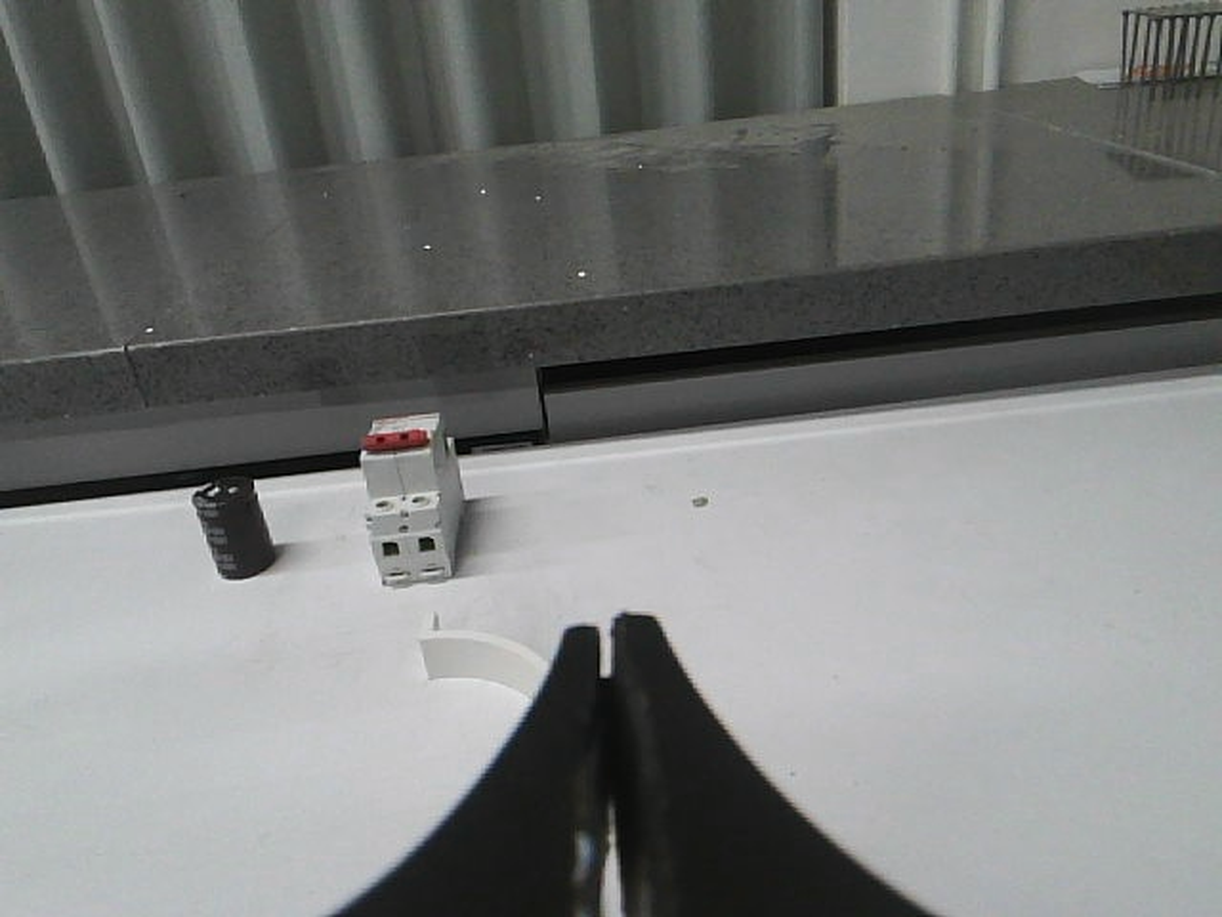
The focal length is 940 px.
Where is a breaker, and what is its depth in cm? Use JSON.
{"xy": [409, 459], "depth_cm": 45.5}
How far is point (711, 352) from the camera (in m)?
0.597
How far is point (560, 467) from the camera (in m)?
0.563
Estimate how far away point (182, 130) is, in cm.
110.1
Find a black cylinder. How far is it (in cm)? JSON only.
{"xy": [226, 505], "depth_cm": 47.5}
